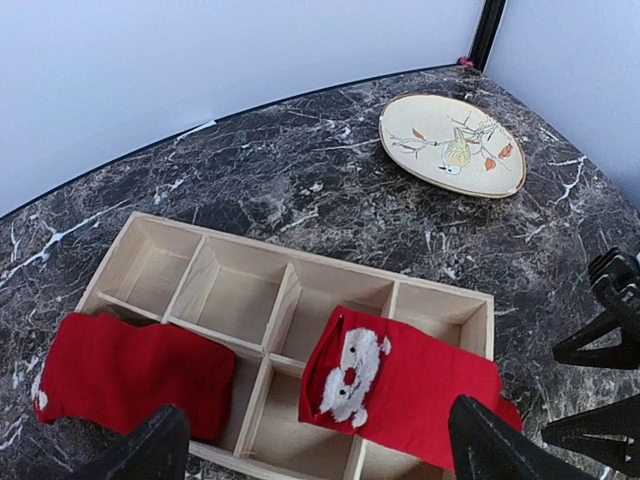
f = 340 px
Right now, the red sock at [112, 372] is 0.162 m from the gripper tips.
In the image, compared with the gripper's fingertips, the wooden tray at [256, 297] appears higher.
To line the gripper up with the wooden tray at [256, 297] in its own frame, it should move 0.049 m left and 0.076 m down.
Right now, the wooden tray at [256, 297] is 0.204 m from the gripper tips.
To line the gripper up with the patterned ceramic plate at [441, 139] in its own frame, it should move 0.164 m right and 0.039 m up.
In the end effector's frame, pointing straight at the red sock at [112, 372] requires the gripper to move down.
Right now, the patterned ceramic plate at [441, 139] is 0.400 m from the gripper tips.
